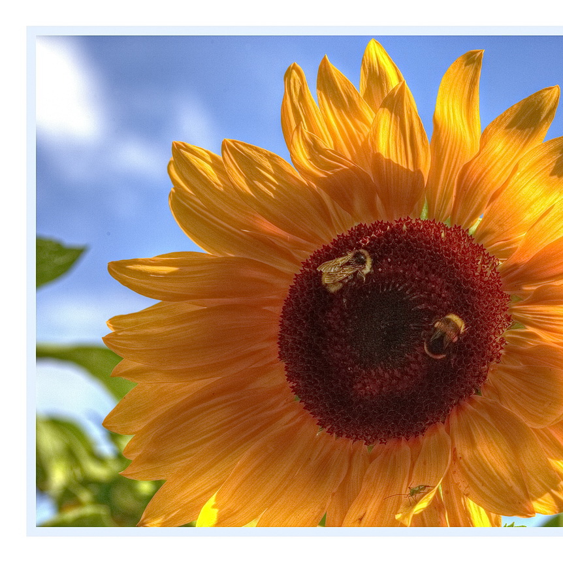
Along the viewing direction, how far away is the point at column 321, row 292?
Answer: 14 inches
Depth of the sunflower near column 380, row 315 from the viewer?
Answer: 13 inches
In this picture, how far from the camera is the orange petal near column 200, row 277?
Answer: 14 inches
